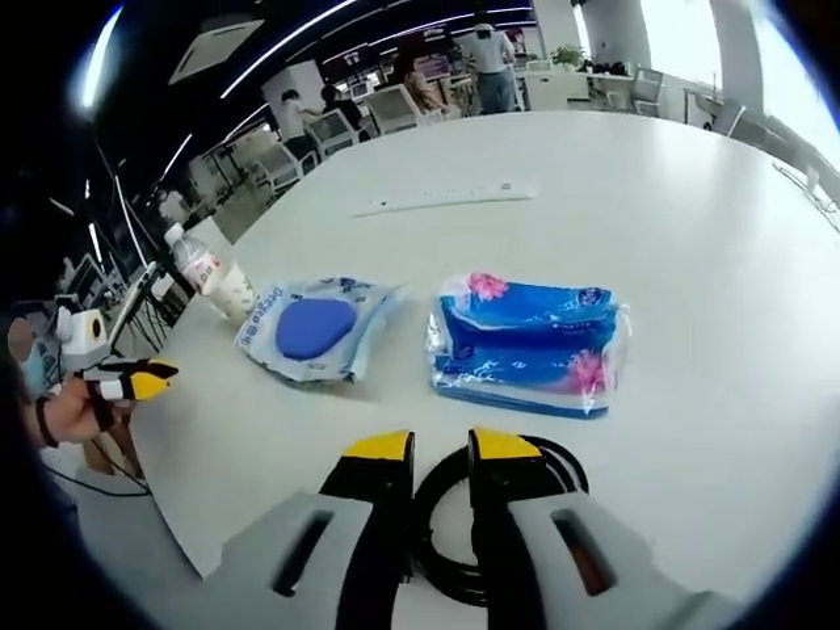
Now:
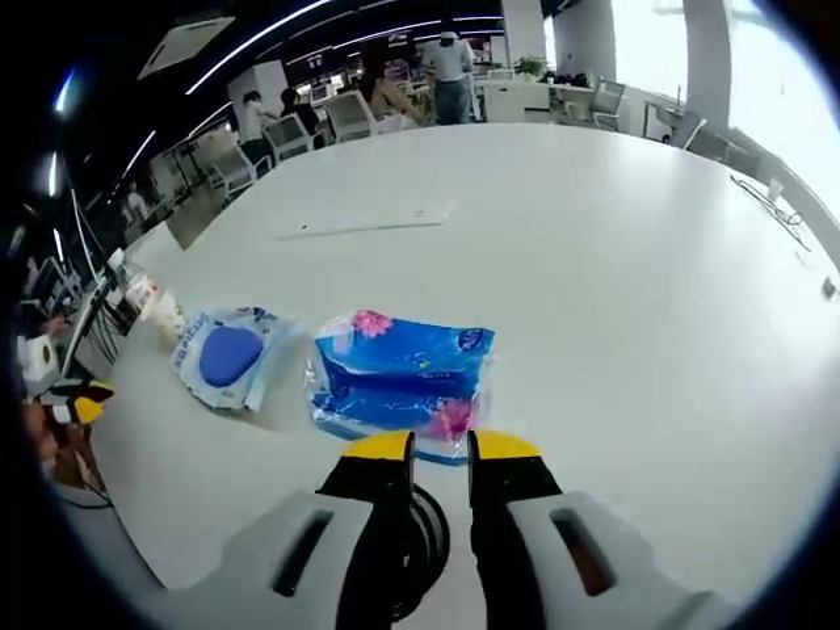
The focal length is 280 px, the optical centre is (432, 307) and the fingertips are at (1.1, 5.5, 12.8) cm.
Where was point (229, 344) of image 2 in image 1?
[313, 316]
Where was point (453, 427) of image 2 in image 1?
[586, 379]
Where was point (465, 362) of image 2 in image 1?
[602, 311]
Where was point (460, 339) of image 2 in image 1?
[579, 298]
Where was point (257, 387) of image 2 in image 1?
[362, 354]
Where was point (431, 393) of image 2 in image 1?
[565, 346]
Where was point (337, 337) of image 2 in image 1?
[457, 298]
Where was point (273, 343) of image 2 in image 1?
[376, 309]
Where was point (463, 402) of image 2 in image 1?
[594, 354]
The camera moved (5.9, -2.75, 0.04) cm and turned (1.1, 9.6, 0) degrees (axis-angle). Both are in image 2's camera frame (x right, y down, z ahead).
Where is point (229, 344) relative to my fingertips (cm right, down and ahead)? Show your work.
Same point in image 1: (313, 316)
Lens distortion: too large to triangulate
Estimated depth ≈ 24.8 cm
Right of the camera ≈ -22.6 cm
Down from the camera ≈ 4.1 cm
From the fingertips = (right, down, depth) − fingertips = (-22.6, 4.1, 24.8) − (1.1, 5.5, 12.8) = (-23.7, -1.4, 12.0) cm
If I closed now, would that point be between the fingertips? no
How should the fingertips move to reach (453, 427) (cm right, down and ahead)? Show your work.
Same point in image 1: (586, 379)
Lens distortion: too large to triangulate
Estimated depth ≈ 16.9 cm
Right of the camera ≈ 1.4 cm
Down from the camera ≈ 7.8 cm
From the fingertips = (right, down, depth) − fingertips = (1.4, 7.8, 16.9) − (1.1, 5.5, 12.8) = (0.3, 2.3, 4.1) cm
If I closed now, would that point be between the fingertips? no
